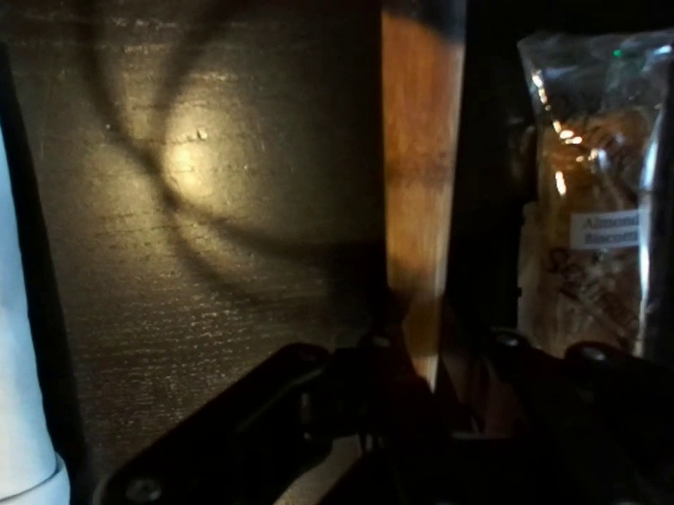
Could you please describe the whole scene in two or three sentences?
A dimly lit, dark surface with a visible grain has a bright patch of light and some curved shadows on it. A long, flat, wooden-looking strip runs down from the top towards the black gripper at the bottom, with a clear plastic packet of brownish food to its right. A smooth white object is partly visible at the left edge.
Need the closer of the surface at (671, 223) and the surface at (463, 402) to the camera. Reply in plain English.
The closer one is the surface at (463, 402).
Which one is farther, camera-wise: the biscotti pack at (599, 193) or the surface at (80, 271)? Reply in plain English.
That would be the surface at (80, 271).
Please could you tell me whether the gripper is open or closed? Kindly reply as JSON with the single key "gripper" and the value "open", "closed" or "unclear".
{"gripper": "unclear"}
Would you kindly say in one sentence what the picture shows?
The picture shows a wooden-looking strip, a clear packet of brownish food and part of a white object on a dark surface, with a black gripper at the bottom.
